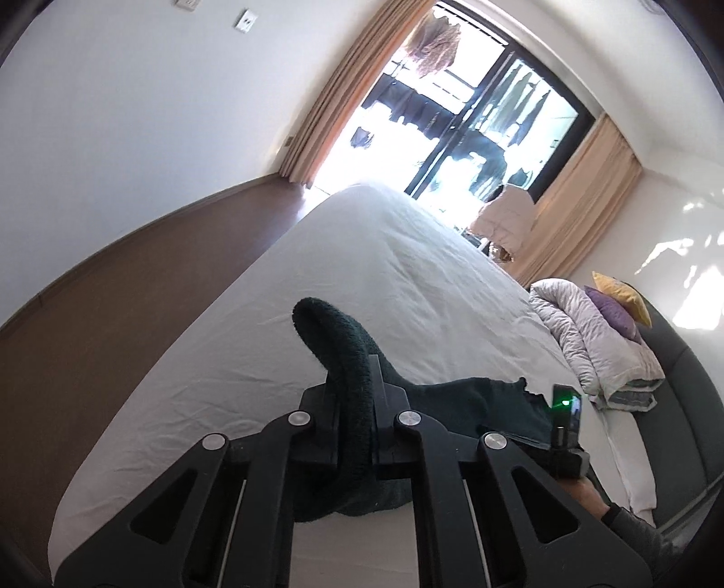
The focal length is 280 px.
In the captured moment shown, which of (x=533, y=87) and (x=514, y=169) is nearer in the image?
(x=533, y=87)

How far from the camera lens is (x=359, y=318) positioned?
361mm

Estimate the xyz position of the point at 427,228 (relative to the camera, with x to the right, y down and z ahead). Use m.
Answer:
(0.292, -0.249, 1.088)

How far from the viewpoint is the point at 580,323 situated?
106.9 cm

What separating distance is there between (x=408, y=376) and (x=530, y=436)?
273 mm

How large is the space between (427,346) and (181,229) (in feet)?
3.757

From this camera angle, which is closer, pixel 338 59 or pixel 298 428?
pixel 298 428

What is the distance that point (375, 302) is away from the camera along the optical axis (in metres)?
0.413

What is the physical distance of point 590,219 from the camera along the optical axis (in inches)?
74.89

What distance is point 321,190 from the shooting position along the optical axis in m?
2.329

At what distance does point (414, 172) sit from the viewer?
7.647 feet

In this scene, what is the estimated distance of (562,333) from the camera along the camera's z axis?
1159 mm

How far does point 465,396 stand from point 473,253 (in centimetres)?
113.3

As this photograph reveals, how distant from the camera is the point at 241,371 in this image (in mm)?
211

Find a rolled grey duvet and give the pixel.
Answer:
[597, 335]

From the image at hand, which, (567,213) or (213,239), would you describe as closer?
(213,239)

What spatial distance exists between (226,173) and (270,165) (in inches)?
23.16

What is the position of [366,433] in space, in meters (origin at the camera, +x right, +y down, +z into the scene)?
(0.004, 0.045, 0.079)
